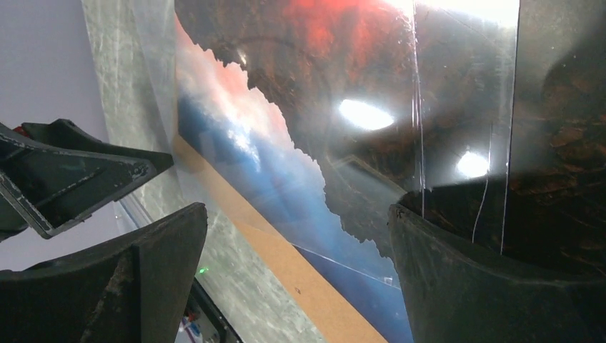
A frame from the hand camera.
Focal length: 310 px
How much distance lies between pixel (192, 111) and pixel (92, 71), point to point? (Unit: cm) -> 31.9
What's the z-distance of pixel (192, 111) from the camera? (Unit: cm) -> 26.8
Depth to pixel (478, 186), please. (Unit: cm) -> 12.1
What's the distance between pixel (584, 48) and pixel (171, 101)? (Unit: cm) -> 30.0
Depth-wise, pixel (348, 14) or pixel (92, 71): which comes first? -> pixel (348, 14)
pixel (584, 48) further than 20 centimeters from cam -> no
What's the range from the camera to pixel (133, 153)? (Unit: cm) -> 32.5
